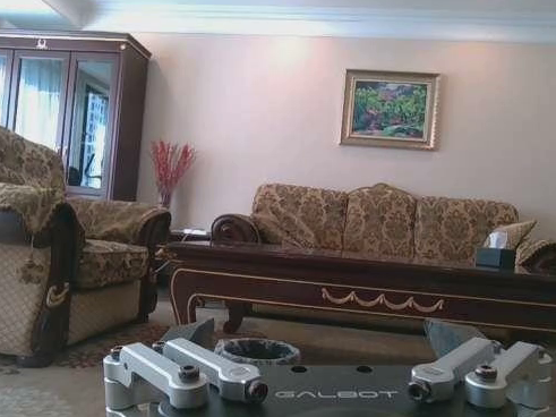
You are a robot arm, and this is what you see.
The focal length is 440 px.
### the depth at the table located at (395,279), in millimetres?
1635 millimetres.

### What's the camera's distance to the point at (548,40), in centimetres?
355.7 centimetres.

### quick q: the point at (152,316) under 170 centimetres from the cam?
Nope.

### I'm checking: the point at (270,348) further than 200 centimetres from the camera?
Nope.

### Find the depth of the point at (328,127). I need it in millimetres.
3815 millimetres.

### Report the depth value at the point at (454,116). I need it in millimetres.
3638 millimetres.

